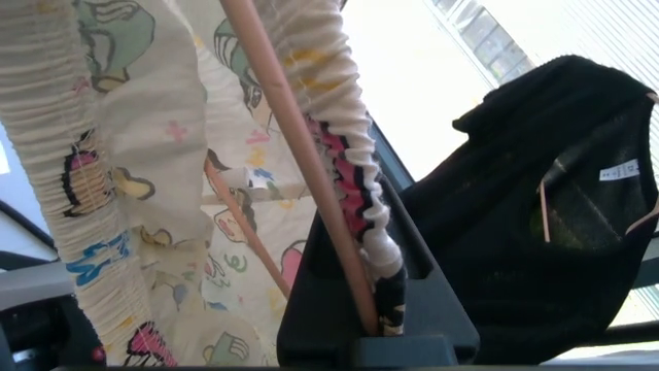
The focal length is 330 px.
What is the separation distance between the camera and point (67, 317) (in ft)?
2.212

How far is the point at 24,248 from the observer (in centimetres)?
86.5

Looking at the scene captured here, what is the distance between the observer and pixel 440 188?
53.7cm

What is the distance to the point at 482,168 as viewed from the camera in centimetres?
49.0

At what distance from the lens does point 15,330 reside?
2.104 ft

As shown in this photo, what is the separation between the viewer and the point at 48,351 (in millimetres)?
650
